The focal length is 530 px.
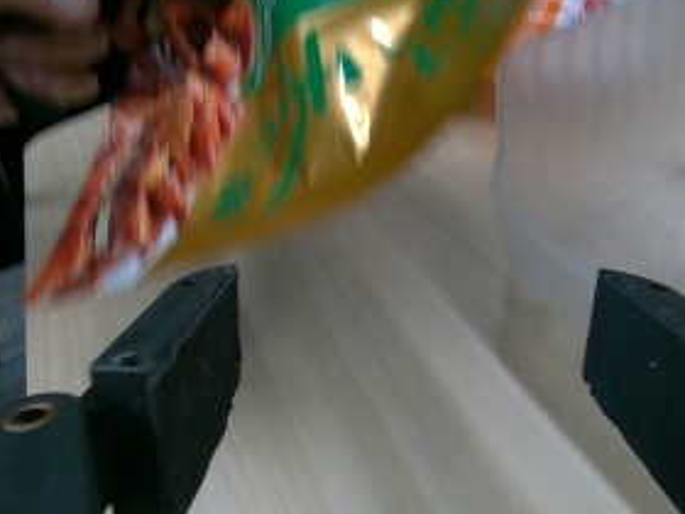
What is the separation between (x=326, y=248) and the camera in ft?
0.899

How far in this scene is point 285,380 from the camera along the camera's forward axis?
224 millimetres

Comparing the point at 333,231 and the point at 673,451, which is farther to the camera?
the point at 333,231

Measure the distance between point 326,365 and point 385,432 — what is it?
0.131 feet

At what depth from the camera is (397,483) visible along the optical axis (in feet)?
0.600

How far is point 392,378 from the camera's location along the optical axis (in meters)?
0.212

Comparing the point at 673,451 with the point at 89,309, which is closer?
the point at 673,451

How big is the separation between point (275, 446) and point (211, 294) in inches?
5.26

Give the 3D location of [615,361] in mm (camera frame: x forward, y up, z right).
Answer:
(92, -18, 48)

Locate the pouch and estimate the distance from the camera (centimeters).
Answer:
(333, 101), 13.1 centimeters

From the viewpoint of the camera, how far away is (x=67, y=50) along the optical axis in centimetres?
23.7

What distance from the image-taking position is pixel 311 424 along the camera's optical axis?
8.14 inches

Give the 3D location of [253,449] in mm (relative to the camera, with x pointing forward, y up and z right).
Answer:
(205, -74, -34)

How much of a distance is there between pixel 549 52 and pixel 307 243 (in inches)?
5.79

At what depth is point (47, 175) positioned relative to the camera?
0.394 metres

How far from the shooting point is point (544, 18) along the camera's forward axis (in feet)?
1.121

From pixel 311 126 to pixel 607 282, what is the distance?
0.078 m

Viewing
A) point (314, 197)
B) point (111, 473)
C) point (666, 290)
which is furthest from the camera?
point (314, 197)
